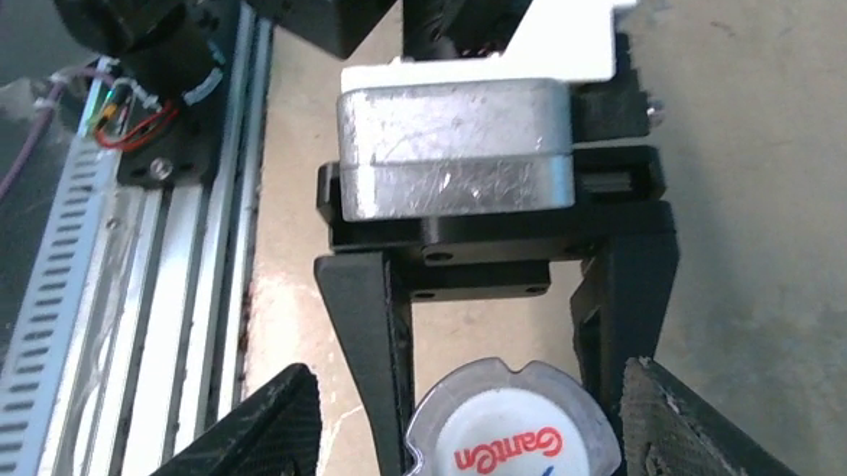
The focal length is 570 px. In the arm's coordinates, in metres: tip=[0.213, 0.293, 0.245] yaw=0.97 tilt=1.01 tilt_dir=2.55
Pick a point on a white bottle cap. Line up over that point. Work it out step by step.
White bottle cap: at (515, 450)
Where the gripper would land: (475, 425)
Offset right in the image ≈ 0.008 m
Offset up in the image ≈ -0.005 m
Image right, in the arm's axes = (cos(yaw), sin(yaw)) = (cos(0.97), sin(0.97)) = (0.565, 0.825)
Image up, in the arm's axes = (-sin(yaw), cos(yaw)) = (-0.825, 0.565)
Move = offset right × image right + offset up × image up = 0.008 × (0.565, 0.825) + (-0.005) × (-0.825, 0.565) = (0.009, 0.004) m
New position = tip + move = (0.213, 0.293) + (0.009, 0.004) = (0.222, 0.297) m
Length of the move = √(0.009² + 0.004²) = 0.010 m
Already lined up (within 0.02 m)? 0.010 < 0.02, so yes
